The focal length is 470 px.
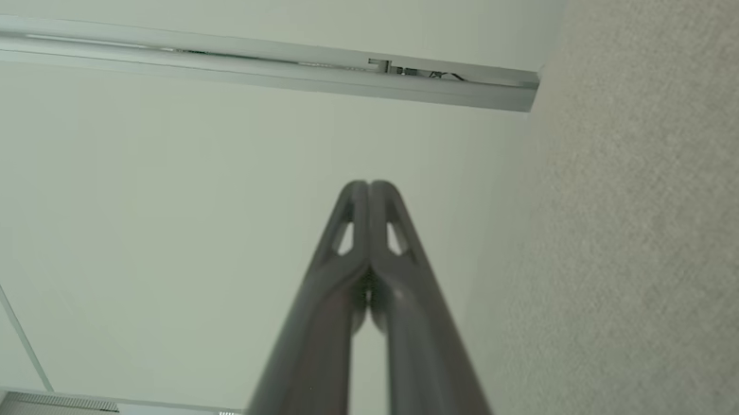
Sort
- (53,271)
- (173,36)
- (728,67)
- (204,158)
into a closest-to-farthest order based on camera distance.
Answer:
(728,67) < (173,36) < (204,158) < (53,271)

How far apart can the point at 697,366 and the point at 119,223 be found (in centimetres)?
97.7

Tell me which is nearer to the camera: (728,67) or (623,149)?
(728,67)

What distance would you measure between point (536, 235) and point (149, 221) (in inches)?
31.36

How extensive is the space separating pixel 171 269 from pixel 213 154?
32.7 cm

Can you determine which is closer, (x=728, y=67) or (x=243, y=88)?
(x=728, y=67)

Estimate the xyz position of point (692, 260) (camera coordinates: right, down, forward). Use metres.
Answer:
(0.133, 0.022, 0.191)

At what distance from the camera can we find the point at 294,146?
788 millimetres

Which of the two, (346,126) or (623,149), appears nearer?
(623,149)

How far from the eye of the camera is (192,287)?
1027 millimetres

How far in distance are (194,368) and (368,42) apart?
947mm

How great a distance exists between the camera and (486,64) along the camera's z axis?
0.692 metres

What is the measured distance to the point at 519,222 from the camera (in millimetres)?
400

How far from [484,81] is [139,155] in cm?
61.0

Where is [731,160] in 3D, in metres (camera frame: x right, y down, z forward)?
(0.138, -0.018, 0.172)

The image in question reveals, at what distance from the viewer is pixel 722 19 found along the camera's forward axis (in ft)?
0.585

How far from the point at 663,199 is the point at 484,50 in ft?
1.723

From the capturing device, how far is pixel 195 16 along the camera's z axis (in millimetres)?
671

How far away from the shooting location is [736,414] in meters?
0.166

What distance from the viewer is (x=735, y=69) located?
172mm

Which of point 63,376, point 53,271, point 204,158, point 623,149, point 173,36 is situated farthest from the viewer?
point 63,376

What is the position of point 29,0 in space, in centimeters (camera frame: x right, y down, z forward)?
(-51.6, -31.3, 67.5)

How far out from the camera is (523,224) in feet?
1.262
